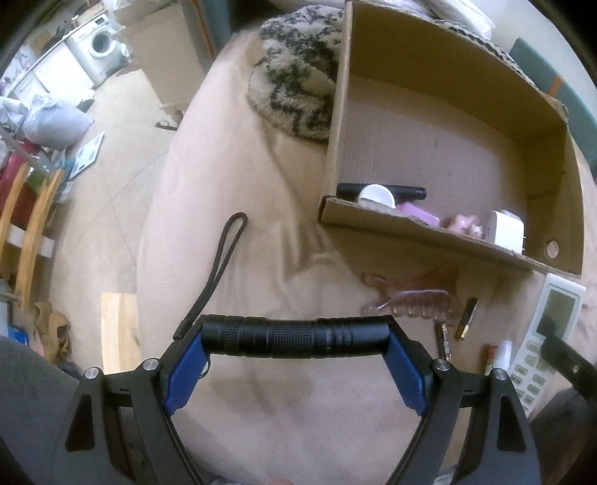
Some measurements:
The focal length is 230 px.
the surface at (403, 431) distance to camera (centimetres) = 14
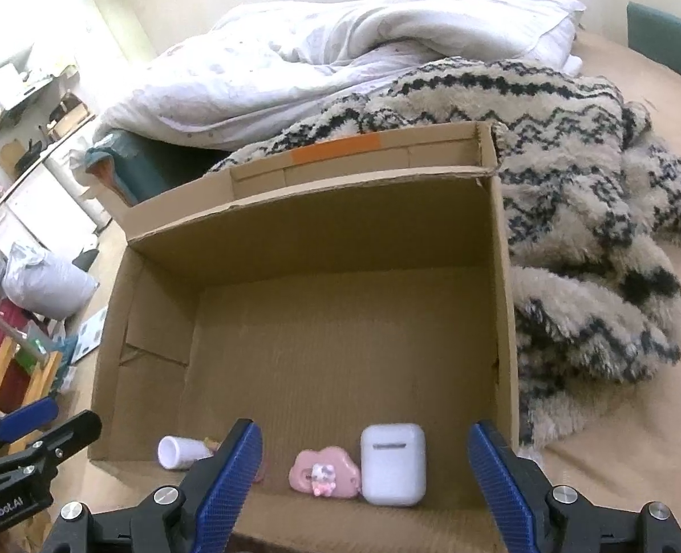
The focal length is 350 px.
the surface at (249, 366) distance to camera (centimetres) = 29
